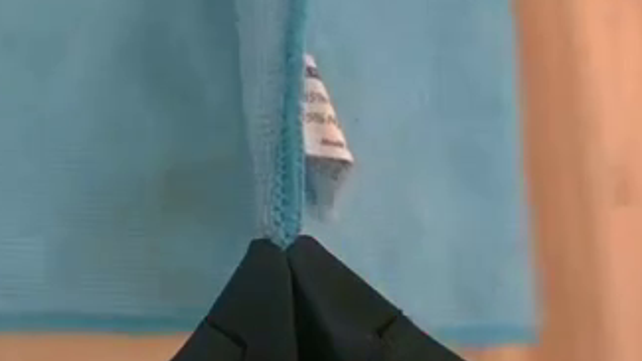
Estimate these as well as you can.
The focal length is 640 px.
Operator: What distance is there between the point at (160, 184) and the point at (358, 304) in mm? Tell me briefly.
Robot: The point at (160, 184) and the point at (358, 304) are 126 mm apart.
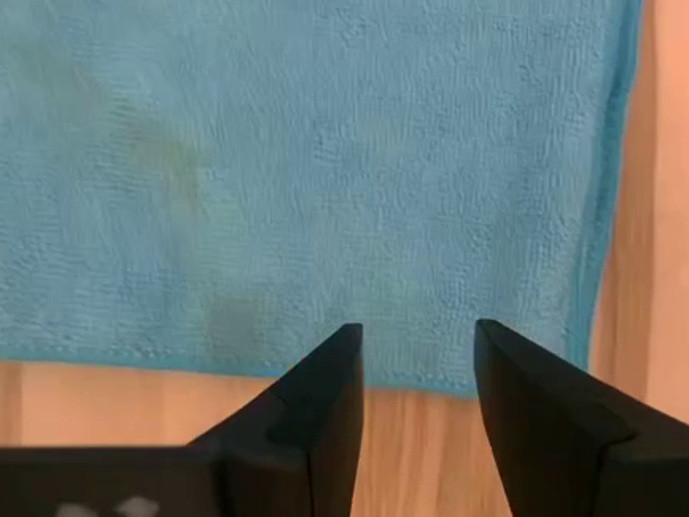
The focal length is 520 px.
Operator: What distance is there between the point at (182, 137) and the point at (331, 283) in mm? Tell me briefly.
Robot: The point at (182, 137) and the point at (331, 283) are 65 mm apart.
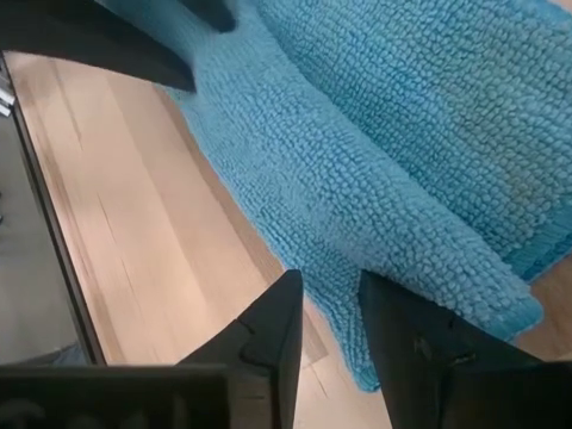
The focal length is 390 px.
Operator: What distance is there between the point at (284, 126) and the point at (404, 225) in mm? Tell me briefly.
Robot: The point at (284, 126) and the point at (404, 225) are 48 mm apart.
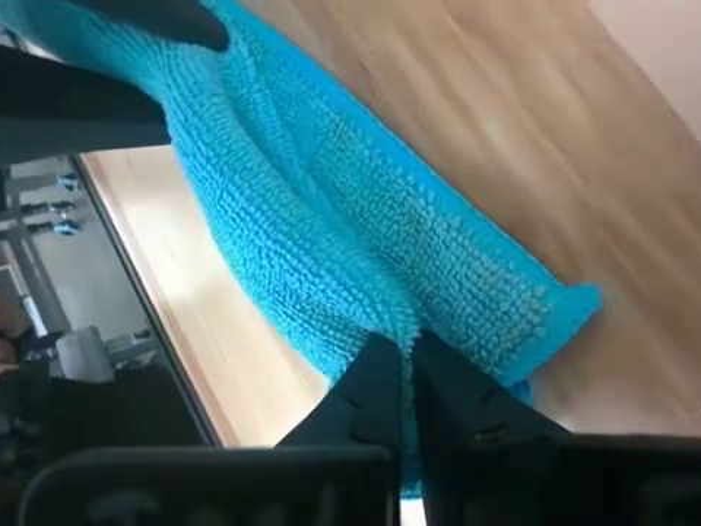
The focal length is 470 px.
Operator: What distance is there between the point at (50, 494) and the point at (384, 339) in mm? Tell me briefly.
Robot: The point at (50, 494) and the point at (384, 339) are 70 mm apart.
